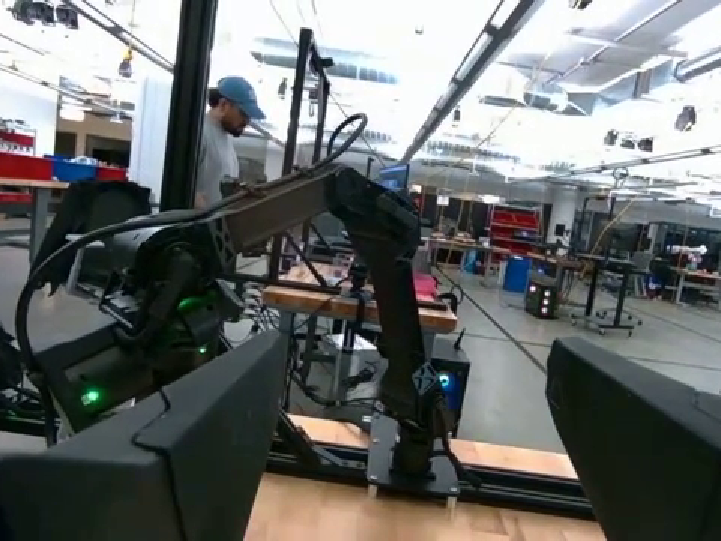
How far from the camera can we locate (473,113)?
5.325 meters

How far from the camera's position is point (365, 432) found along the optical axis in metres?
0.814

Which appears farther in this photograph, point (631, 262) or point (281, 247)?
point (631, 262)

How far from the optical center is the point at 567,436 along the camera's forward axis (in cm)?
9.5

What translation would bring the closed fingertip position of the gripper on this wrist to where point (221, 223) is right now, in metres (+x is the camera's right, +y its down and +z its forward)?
(-0.122, -0.055, 0.278)

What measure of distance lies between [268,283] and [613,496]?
1.969 metres

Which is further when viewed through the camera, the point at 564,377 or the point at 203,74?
the point at 203,74

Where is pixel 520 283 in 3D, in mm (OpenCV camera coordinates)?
(1969, 155, 5956)

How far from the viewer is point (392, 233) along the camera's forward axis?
0.529 meters

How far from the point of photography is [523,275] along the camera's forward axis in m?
5.928

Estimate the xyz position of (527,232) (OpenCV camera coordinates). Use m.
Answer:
(1.975, -0.453, 5.698)

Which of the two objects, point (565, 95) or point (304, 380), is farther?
point (565, 95)

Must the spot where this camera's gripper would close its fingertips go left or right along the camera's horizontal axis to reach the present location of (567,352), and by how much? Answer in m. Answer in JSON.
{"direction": "right", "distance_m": 0.027}

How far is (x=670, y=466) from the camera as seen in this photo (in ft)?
0.220

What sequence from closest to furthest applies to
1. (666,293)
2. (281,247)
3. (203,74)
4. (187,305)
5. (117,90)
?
1. (187,305)
2. (203,74)
3. (281,247)
4. (117,90)
5. (666,293)

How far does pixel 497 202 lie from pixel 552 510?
17.101ft

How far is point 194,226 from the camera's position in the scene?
37.2cm

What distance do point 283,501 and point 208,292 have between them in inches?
13.76

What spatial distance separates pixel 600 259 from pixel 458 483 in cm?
539.3

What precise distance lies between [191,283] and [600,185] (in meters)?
5.854

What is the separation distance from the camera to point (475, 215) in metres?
5.699

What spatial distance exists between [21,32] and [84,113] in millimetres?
875

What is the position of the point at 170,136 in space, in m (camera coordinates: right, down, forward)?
(-0.237, -0.168, 0.614)

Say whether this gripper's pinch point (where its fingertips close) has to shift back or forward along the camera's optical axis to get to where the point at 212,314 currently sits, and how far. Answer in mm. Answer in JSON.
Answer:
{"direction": "forward", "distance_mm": 281}

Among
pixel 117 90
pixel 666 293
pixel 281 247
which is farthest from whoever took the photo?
pixel 666 293

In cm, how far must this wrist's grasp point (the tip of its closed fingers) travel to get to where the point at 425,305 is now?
184.2

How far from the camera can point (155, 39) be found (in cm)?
481.6
